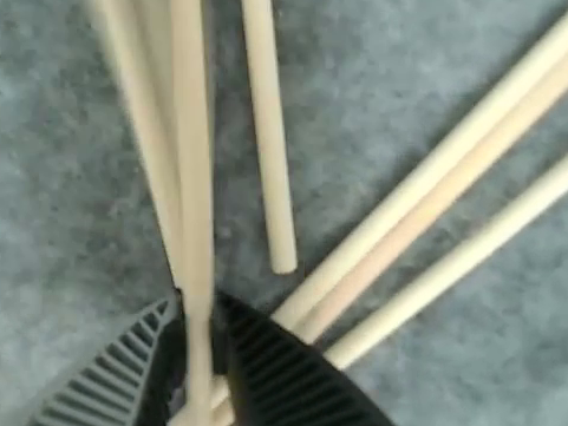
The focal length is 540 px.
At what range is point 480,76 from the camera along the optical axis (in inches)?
4.34

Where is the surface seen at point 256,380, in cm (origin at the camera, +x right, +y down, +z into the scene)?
(-0.5, 3.0, 9.6)

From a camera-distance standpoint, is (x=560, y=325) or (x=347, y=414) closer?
(x=347, y=414)

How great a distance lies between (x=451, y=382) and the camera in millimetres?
135

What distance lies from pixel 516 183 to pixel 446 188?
1.5 centimetres

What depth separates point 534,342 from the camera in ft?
0.43

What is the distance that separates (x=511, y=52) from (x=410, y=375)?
7.6 centimetres

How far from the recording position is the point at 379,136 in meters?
0.12

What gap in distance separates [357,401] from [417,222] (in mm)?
43

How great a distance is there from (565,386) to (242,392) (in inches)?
3.40

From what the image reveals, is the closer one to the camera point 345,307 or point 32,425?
point 32,425

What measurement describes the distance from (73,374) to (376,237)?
0.07 m

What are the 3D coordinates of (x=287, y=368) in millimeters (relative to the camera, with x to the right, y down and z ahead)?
(1, 28, 98)

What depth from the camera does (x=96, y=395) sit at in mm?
88

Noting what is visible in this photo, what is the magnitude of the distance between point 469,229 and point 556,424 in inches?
2.41

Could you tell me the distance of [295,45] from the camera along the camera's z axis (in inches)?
4.18

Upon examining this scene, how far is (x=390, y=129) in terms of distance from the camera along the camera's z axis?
0.11 m

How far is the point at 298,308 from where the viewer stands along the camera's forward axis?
0.12m

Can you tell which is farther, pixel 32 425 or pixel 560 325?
pixel 560 325

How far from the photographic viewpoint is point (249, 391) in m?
0.09

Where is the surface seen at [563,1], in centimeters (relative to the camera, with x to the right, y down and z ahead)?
(5.2, -3.9, 10.5)
